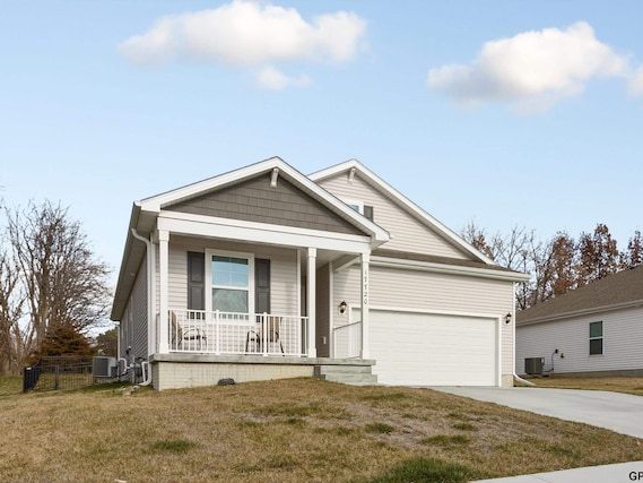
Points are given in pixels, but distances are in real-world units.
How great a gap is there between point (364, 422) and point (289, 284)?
21.8ft

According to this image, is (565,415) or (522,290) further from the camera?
(522,290)

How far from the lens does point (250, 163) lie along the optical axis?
569 inches

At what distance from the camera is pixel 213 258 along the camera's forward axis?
1498 cm

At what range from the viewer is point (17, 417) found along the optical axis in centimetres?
1012

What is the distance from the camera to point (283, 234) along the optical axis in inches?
576

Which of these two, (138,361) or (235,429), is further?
(138,361)

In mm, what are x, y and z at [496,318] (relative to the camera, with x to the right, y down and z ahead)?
(4694, 2060, 18816)

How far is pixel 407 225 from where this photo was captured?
19650 mm

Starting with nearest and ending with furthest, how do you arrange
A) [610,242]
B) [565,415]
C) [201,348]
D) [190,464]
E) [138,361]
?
[190,464], [565,415], [201,348], [138,361], [610,242]

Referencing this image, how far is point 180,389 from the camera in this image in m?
12.9

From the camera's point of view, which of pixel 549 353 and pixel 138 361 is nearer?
pixel 138 361

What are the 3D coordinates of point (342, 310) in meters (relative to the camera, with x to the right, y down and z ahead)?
(0.51, 1.64, 16.66)

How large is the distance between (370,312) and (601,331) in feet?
43.4

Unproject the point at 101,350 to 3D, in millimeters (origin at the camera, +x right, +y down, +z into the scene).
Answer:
(-11358, 5593, 36111)

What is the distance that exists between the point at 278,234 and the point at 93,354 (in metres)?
18.2

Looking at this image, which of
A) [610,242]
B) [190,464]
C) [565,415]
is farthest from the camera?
[610,242]

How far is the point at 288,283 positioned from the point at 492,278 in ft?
20.5

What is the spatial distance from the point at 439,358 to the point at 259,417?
902 cm

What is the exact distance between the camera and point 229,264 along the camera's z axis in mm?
15187

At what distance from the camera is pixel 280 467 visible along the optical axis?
279 inches

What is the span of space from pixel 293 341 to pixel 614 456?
8.53 m

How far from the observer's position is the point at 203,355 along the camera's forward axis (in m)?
13.4
